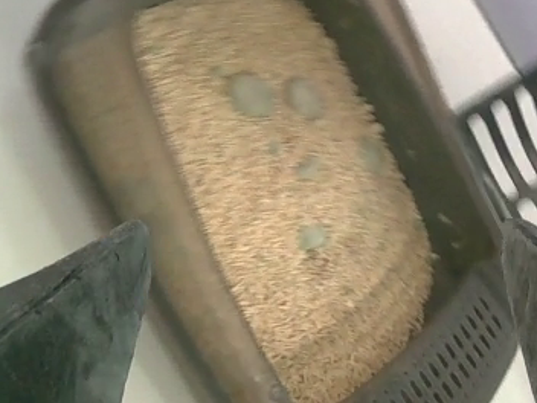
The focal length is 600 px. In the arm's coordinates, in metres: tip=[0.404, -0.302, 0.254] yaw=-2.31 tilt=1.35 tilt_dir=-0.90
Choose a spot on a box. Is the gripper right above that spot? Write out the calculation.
Box: pixel (93, 99)
Where the gripper would land: (85, 342)
Error right in the picture ≈ -0.034 m
Error up in the picture ≈ 0.102 m
Picture right, in the arm's axes = (cos(yaw), sin(yaw)) = (cos(-2.31), sin(-2.31)) = (-0.674, -0.739)
Picture up, in the arm's axes = (-sin(yaw), cos(yaw)) = (0.739, -0.674)
Move = error right × picture right + error up × picture up = -0.034 × (-0.674, -0.739) + 0.102 × (0.739, -0.674) = (0.098, -0.044) m
New position = tip + move = (0.404, -0.302) + (0.098, -0.044) = (0.502, -0.346) m
Distance to move = √(0.098² + (-0.044)²) = 0.107 m
Lined up (within 0.02 m)? 0.107 ≥ 0.02, so no
